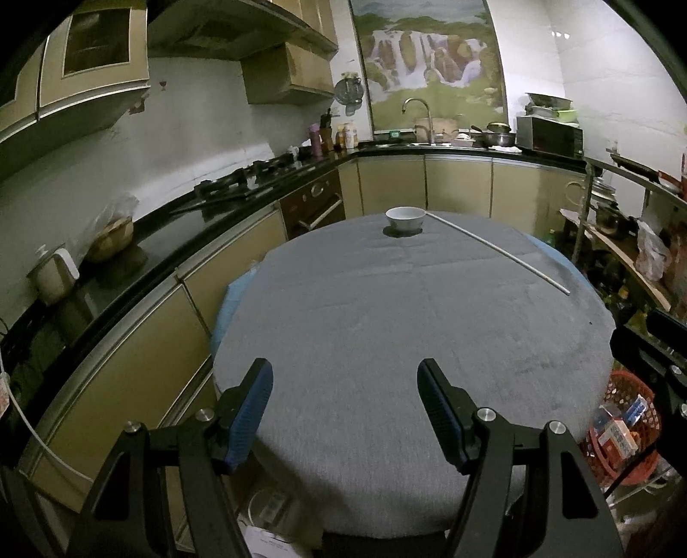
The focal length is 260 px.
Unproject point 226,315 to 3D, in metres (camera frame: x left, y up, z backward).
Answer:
(0.246, -0.045, -0.526)

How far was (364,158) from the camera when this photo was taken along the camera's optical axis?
1515mm

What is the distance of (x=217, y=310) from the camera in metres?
0.581

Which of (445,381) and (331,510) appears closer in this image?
(445,381)

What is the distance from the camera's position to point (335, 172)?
1199 mm

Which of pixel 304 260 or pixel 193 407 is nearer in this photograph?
pixel 193 407

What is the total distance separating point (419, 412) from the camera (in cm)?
30.0

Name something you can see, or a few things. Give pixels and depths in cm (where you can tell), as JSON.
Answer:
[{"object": "thin white rod", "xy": [498, 249], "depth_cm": 60.1}, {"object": "red basket", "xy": [623, 429]}, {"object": "white bowl", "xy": [405, 219], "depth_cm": 69.2}, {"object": "bench", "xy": [387, 334], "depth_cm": 42.5}]

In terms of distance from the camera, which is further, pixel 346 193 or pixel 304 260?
pixel 346 193

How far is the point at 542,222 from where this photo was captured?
132.9 centimetres

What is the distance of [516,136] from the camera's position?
4.575 feet

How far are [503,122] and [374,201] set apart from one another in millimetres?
1323

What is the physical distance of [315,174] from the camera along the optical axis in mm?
1003

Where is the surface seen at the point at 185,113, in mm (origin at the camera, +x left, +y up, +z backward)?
(747, 863, -876)

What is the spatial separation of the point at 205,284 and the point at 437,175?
1447mm

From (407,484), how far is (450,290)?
372 mm

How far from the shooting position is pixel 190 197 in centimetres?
103.3

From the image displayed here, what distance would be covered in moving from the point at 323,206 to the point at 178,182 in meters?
0.696
